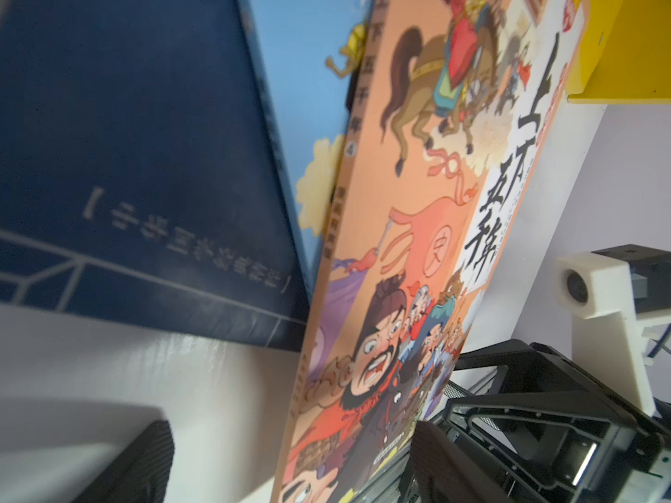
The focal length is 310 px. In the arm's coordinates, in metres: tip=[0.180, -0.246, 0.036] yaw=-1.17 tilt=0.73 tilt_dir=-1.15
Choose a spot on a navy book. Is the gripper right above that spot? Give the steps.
Navy book: at (99, 200)
Spot straight below the gripper: (282, 429)
Gap right in the image ≈ -0.032 m
Gap up in the image ≈ 0.074 m
Image right, in the arm's axes = (cos(yaw), sin(yaw)) = (cos(-1.17), sin(-1.17)) = (0.390, -0.921)
Image up, in the arm's axes = (-sin(yaw), cos(yaw)) = (0.921, 0.390)
Move = gap right × image right + gap up × image up = -0.032 × (0.390, -0.921) + 0.074 × (0.921, 0.390) = (0.056, 0.058) m
Target = tip + move = (0.180, -0.246) + (0.056, 0.058) = (0.236, -0.188) m
Distance to move = √(0.056² + 0.058²) = 0.081 m
Lined up (within 0.02 m)? 0.081 ≥ 0.02, so no
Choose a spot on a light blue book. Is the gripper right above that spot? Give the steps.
Light blue book: at (304, 36)
Spot straight below the gripper: (282, 429)
Gap right in the image ≈ 0.006 m
Gap up in the image ≈ 0.098 m
Image right, in the arm's axes = (cos(yaw), sin(yaw)) = (cos(-1.17), sin(-1.17)) = (0.390, -0.921)
Image up, in the arm's axes = (-sin(yaw), cos(yaw)) = (0.921, 0.390)
Move = gap right × image right + gap up × image up = 0.006 × (0.390, -0.921) + 0.098 × (0.921, 0.390) = (0.093, 0.033) m
Target = tip + move = (0.180, -0.246) + (0.093, 0.033) = (0.273, -0.213) m
Distance to move = √(0.093² + 0.033²) = 0.099 m
Lined up (within 0.02 m)? 0.099 ≥ 0.02, so no
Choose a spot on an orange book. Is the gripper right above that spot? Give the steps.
Orange book: at (464, 64)
Spot straight below the gripper: (282, 429)
Gap right in the image ≈ 0.063 m
Gap up in the image ≈ 0.096 m
Image right, in the arm's axes = (cos(yaw), sin(yaw)) = (cos(-1.17), sin(-1.17)) = (0.390, -0.921)
Image up, in the arm's axes = (-sin(yaw), cos(yaw)) = (0.921, 0.390)
Move = gap right × image right + gap up × image up = 0.063 × (0.390, -0.921) + 0.096 × (0.921, 0.390) = (0.113, -0.021) m
Target = tip + move = (0.180, -0.246) + (0.113, -0.021) = (0.293, -0.267) m
Distance to move = √(0.113² + (-0.021)²) = 0.115 m
Lined up (within 0.02 m)? 0.115 ≥ 0.02, so no
